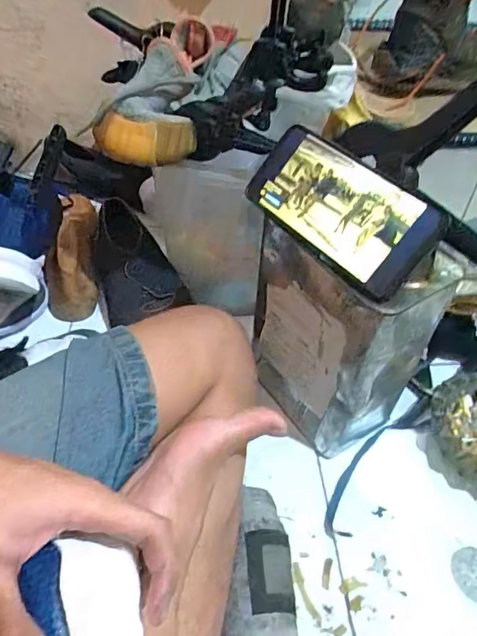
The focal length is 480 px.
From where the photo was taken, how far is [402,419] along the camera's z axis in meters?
0.560

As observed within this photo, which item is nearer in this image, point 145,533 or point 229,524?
point 145,533

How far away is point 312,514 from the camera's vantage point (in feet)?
1.586

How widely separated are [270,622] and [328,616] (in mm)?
71

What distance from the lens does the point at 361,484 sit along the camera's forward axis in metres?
0.507

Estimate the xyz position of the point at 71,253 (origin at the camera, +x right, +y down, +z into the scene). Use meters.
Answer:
(-0.215, -0.083, 0.616)

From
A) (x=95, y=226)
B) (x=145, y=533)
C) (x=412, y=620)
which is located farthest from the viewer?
(x=95, y=226)

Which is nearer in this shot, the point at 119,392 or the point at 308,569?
the point at 119,392

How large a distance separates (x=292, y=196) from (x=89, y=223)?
405 millimetres

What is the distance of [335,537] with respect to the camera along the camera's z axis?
468 mm

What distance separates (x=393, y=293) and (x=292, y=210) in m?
0.112

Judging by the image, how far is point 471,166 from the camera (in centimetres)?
75.5

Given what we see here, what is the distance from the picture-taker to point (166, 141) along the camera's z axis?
1.615 feet

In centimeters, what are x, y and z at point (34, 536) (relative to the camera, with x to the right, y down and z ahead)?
(-10.0, 10.7, 23.4)

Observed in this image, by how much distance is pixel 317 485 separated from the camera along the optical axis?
504 millimetres

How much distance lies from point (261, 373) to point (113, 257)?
0.268m

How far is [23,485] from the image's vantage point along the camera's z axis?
23.4cm

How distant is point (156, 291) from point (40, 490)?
408 mm

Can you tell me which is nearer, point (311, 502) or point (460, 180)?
point (311, 502)

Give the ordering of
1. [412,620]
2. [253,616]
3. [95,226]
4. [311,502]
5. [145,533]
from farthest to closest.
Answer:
[95,226] > [311,502] > [412,620] > [253,616] > [145,533]

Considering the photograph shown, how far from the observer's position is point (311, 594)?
0.432m

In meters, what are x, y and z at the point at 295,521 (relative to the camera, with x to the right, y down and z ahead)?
(0.056, 0.202, 0.474)

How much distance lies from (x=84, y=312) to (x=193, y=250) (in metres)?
0.176
